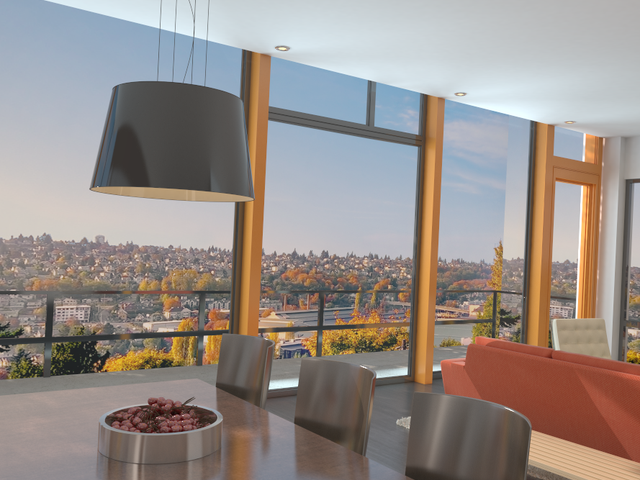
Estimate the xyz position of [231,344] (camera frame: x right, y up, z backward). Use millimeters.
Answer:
(-462, -545, -3340)

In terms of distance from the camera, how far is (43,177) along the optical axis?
16.1 ft

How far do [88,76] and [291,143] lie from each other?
1.92m

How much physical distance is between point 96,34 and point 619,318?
7.42m

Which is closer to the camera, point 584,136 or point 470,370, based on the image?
point 470,370

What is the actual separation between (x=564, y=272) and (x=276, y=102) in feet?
15.7

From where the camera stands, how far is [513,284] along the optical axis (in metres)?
8.06

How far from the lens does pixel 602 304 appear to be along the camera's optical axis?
8.74 m

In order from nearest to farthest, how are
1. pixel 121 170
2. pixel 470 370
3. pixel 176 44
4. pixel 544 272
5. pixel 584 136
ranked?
1. pixel 121 170
2. pixel 470 370
3. pixel 176 44
4. pixel 544 272
5. pixel 584 136

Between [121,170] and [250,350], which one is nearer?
[121,170]

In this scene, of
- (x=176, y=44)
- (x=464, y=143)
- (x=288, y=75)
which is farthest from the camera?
(x=464, y=143)

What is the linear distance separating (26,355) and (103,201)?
131cm

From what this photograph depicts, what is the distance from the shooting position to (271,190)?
6035 millimetres

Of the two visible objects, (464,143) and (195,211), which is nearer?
(195,211)

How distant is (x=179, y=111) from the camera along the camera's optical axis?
6.71ft

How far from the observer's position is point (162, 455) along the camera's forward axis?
2.08 metres

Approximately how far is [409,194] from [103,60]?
3.44m

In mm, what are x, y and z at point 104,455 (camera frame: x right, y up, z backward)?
(-721, -721, -2143)

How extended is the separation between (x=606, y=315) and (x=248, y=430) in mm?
7496

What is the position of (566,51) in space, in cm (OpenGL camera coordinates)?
(203, 155, -522)

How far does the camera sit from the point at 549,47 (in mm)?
5136

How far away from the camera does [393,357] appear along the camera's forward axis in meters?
6.93

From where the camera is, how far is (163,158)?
2.01 m
